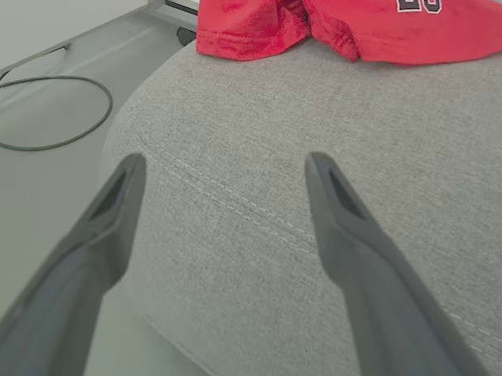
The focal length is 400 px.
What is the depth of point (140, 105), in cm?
30.7
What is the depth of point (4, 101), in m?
0.831
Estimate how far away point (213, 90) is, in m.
0.291
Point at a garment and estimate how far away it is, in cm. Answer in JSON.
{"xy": [381, 1], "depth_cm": 28.0}
